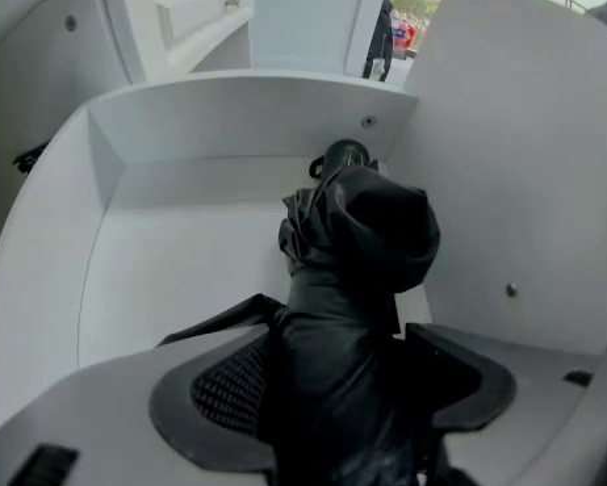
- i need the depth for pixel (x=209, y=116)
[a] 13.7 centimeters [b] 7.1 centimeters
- a
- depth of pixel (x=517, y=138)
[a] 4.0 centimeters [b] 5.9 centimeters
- b
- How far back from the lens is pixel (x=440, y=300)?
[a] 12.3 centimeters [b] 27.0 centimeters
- a
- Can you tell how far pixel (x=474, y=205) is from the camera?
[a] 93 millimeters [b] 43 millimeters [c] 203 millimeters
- a
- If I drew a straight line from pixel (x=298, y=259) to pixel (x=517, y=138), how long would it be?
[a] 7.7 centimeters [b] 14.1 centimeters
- b
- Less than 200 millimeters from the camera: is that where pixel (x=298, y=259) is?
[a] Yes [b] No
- a
